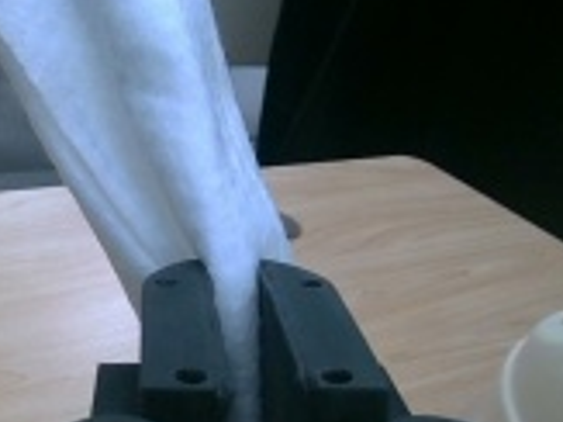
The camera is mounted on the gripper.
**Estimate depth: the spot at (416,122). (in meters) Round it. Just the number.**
1.46

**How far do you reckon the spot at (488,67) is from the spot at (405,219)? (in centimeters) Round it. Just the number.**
72

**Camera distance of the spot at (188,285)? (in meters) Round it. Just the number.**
0.09

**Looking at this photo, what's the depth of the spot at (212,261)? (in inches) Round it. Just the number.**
4

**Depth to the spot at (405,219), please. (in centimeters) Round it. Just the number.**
63

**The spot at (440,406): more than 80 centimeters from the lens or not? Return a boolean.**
false

